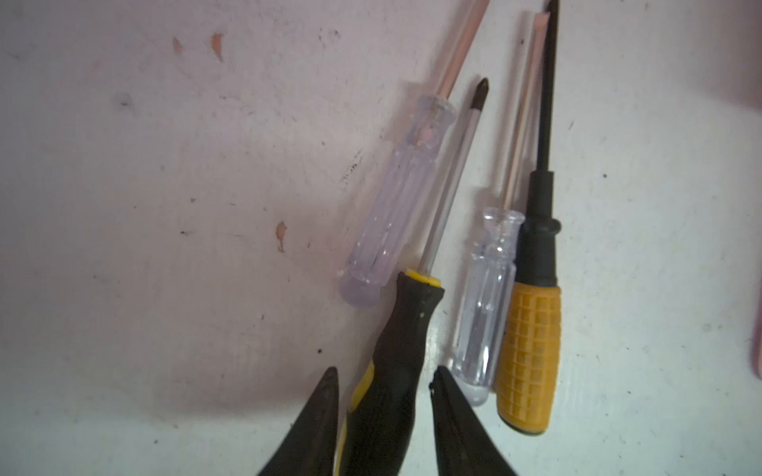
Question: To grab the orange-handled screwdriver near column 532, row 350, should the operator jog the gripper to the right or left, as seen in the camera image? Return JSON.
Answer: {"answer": "right"}

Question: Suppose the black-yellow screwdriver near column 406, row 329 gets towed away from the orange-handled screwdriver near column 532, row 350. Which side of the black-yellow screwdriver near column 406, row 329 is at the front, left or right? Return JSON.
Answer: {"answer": "left"}

